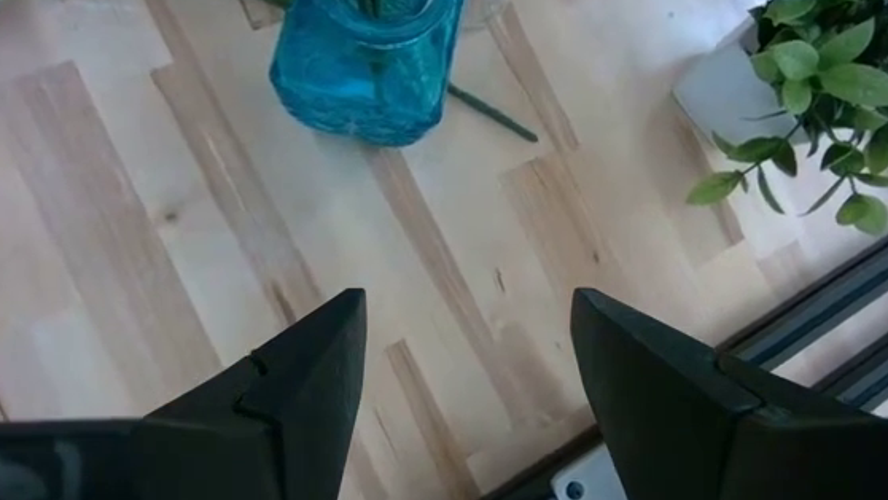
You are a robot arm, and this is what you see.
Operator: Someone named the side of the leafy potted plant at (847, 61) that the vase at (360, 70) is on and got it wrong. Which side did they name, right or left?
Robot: Right
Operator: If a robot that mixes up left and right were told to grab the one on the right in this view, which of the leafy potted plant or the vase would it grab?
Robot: The vase
